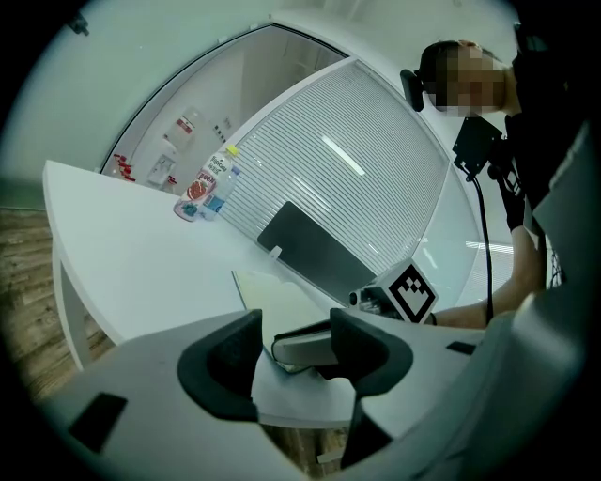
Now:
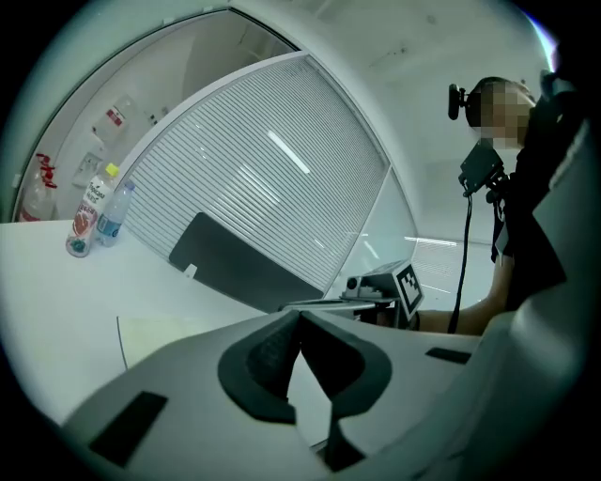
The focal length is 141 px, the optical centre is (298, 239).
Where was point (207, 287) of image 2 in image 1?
[288, 268]
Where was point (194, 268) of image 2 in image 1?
[279, 249]
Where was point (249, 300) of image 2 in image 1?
[321, 285]
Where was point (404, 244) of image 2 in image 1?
[464, 252]
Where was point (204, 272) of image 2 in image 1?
[287, 254]
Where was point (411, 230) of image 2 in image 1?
[475, 235]
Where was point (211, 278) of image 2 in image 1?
[293, 260]
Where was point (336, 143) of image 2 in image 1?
[398, 144]
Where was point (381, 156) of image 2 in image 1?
[440, 155]
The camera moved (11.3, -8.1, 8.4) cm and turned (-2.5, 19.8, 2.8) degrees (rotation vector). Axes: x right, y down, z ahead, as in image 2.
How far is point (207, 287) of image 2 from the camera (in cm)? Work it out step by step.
Same point in image 1: (288, 268)
Lens distortion: too large to triangulate
Estimated depth ≈ 50.4 cm
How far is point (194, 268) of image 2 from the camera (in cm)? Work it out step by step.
Same point in image 1: (279, 249)
Lens distortion: too large to triangulate
Estimated depth ≈ 47.1 cm
